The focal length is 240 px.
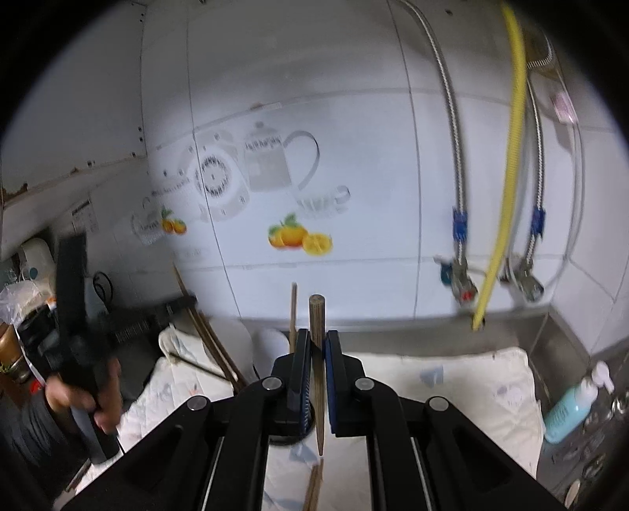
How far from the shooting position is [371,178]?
0.31 metres

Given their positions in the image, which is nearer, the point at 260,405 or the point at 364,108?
the point at 260,405

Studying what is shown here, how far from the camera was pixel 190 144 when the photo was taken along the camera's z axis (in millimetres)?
318

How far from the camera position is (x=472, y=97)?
0.706 ft

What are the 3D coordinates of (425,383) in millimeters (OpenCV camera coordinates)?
(195, 201, 365)

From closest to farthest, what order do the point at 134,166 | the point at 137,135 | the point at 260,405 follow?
the point at 260,405
the point at 137,135
the point at 134,166

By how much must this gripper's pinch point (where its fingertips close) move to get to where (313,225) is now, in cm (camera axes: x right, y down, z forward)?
(-0.5, -10.4, 22.4)

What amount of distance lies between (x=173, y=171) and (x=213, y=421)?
1.382ft

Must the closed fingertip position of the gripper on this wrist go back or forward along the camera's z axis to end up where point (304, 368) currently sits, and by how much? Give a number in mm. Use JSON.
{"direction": "back", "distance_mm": 40}

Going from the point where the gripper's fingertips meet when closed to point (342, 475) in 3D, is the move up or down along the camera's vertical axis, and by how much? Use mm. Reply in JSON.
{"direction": "down", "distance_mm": 261}

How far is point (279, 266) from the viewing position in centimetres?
39.6

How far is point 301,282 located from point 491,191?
0.34 meters

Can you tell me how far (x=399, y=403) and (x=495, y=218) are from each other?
1.148ft

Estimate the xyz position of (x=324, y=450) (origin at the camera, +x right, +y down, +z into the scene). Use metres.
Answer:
(0.013, 0.279, 0.300)

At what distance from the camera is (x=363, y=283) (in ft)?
1.26

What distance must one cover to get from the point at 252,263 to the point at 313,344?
0.31 m

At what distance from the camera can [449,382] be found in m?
0.35

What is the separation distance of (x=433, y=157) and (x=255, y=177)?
258 millimetres

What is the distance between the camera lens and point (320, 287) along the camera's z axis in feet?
1.32

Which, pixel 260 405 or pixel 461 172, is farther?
pixel 461 172

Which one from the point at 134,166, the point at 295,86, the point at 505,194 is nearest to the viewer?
the point at 505,194

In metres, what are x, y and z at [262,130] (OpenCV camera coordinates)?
(-0.077, -0.203, 0.297)

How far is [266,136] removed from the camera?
30.1cm

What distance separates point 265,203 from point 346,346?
28.0 centimetres

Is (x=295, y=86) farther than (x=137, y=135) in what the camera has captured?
No

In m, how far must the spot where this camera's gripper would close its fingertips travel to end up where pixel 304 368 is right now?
0.04

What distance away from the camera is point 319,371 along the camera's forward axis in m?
0.12
